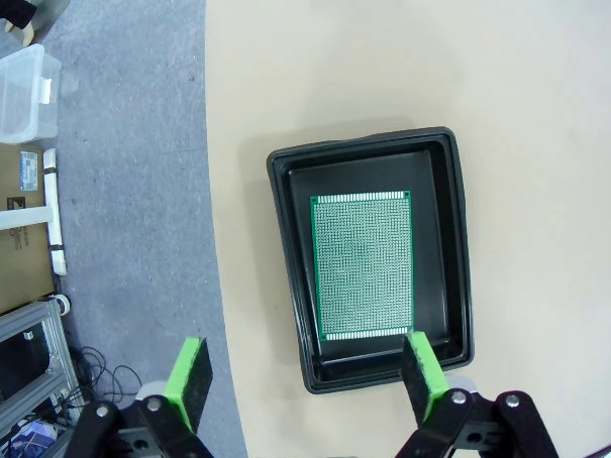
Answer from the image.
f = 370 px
Operator: How much farther off is pixel 222,321 than the board at pixel 364,265? I need it in millimeters.
Robot: about 928 mm
Operator: Need depth of pixel 122,177 from the camera. I need it in millimeters.
Robot: about 1169 mm
Operator: What is the distance between the camera and pixel 48,86? I need it in millimeters.
Robot: about 1066 mm
Operator: what is the distance from camera to pixel 68,317 minus the distance to pixel 352,168
I need it in millimeters.
Robot: about 970 mm
Operator: Between pixel 193,321 and pixel 584,434, which is at greater depth?
Robot: pixel 193,321
Operator: How far does pixel 68,317 sit from the board at pixel 364,265? I need it in millimeters.
Robot: about 1445 mm
Operator: How far off is pixel 122,177 from pixel 193,321? I need it in millimeters.
Robot: about 571 mm
